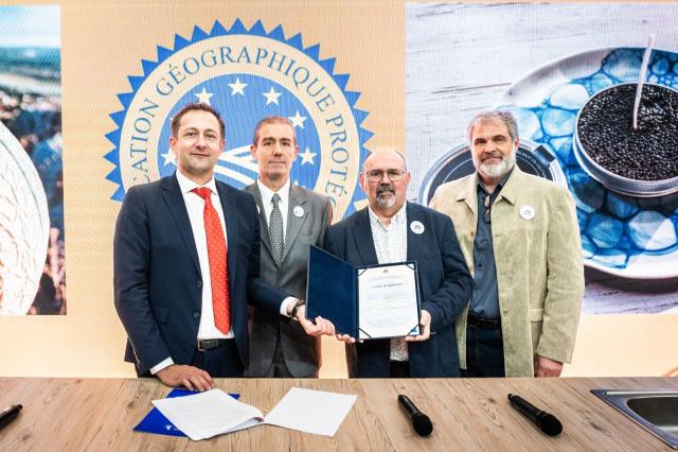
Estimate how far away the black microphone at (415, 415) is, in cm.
136.9
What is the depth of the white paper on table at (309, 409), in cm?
150.9
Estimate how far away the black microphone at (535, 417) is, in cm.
141.8
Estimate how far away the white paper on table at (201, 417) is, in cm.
146.9
